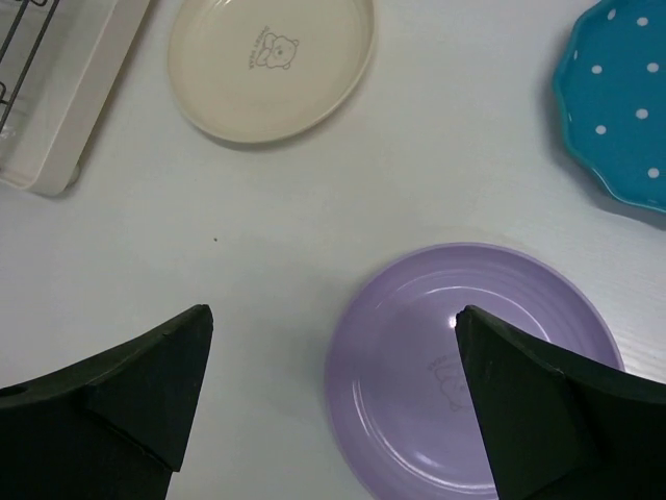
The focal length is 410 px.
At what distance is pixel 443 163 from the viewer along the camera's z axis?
0.33 m

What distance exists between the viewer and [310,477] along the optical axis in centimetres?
31.3

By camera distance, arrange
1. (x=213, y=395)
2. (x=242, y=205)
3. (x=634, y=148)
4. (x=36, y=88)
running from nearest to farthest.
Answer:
(x=634, y=148), (x=213, y=395), (x=242, y=205), (x=36, y=88)

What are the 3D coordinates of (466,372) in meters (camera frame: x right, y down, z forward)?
(0.043, 0.040, 0.140)

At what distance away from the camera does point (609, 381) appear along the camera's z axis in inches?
3.06

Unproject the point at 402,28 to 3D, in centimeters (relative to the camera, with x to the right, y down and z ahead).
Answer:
(5.4, -19.7, 35.4)

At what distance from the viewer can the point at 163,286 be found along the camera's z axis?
1.205 ft

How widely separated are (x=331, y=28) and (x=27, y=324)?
0.40 m

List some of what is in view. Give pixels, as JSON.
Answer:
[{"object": "lavender plate", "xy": [458, 385]}]

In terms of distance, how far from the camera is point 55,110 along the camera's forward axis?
404mm

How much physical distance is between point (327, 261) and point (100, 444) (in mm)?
263

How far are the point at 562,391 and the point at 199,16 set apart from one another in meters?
0.45

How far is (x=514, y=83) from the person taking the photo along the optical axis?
1.069 ft

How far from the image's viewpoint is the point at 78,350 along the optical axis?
376 millimetres

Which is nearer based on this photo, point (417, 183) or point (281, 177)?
point (417, 183)

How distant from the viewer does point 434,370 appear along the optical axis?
303mm

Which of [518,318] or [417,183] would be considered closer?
[518,318]
